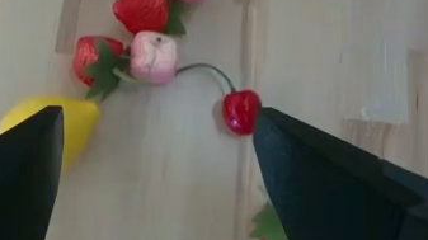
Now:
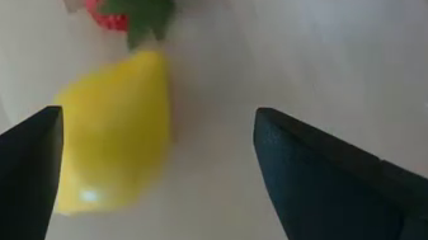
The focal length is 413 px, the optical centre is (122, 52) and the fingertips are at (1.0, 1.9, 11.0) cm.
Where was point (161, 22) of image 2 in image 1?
[108, 91]
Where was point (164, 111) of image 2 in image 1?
[83, 141]
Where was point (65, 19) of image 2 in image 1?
[50, 54]
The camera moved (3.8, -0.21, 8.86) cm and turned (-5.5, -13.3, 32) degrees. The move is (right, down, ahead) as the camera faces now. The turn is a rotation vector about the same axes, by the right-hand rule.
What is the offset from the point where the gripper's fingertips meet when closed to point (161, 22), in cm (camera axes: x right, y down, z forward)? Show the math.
Match in image 1: (108, 91)
Lens distortion: small
Corrected for the turn = (108, 91) rotated by (5.5, 13.3, -32) degrees = (212, 28)
Parallax in x = 212 − 161 = 51 px
Pixels from centre = 212 − 122 = 90 px
Depth = (focal length × move right − pixels from centre × move ahead) / parallax = (413 × 3.8 − 90 × 8.86) / 51 = (1569.4 − 797.4) / 51 = 772 / 51 = 15.1 cm
Right of the camera = (x − centre x) × depth / focal length = (161 − 122) × 15.1 / 413 = 1.4 cm
Down from the camera = (y − centre y) × depth / focal length = (22 − 52) × 15.1 / 413 = -1.1 cm
Offset = (right, down, depth) − fingertips = (1.4, -1.1, 15.1) − (1.0, 1.9, 11.0) = (0.4, -3.0, 4.1) cm
Would closing now pinch that exact spot? no
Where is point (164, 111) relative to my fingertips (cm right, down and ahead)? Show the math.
Match in image 1: (83, 141)
Lens distortion: small
Corrected for the turn = (83, 141) rotated by (5.5, 13.3, -32) degrees = (217, 84)
Parallax in x = 217 − 164 = 53 px
Pixels from centre = 217 − 122 = 95 px
Depth = (focal length × move right − pixels from centre × move ahead) / parallax = (413 × 3.8 − 95 × 8.86) / 53 = (1569.4 − 841.7) / 53 = 727.7 / 53 = 13.7 cm
Right of the camera = (x − centre x) × depth / focal length = (164 − 122) × 13.7 / 413 = 1.4 cm
Down from the camera = (y − centre y) × depth / focal length = (111 − 52) × 13.7 / 413 = 2.0 cm
Offset = (right, down, depth) − fingertips = (1.4, 2.0, 13.7) − (1.0, 1.9, 11.0) = (0.4, 0.1, 2.7) cm
Would closing now pinch that exact spot? no
